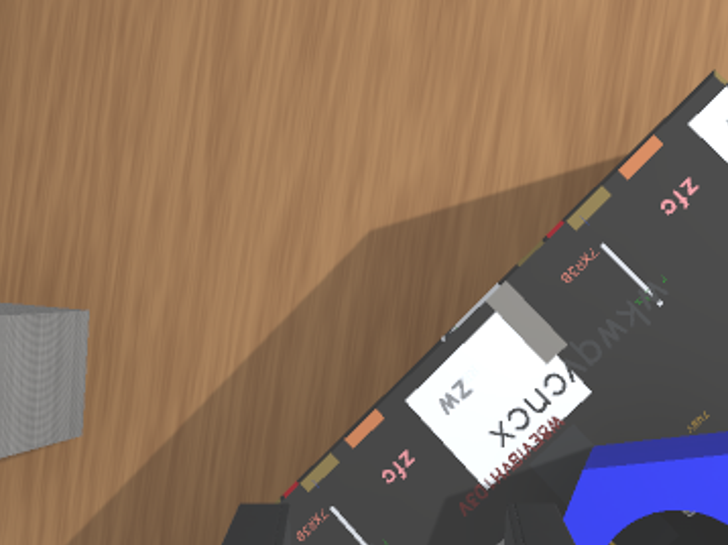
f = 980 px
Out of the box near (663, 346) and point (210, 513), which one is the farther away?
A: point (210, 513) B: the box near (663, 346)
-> A
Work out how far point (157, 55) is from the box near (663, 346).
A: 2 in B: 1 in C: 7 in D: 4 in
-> C
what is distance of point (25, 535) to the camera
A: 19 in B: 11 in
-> B
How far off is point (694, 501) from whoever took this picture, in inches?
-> 5 in
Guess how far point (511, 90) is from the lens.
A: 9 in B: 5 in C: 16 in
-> A
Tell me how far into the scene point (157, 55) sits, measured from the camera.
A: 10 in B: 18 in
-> A
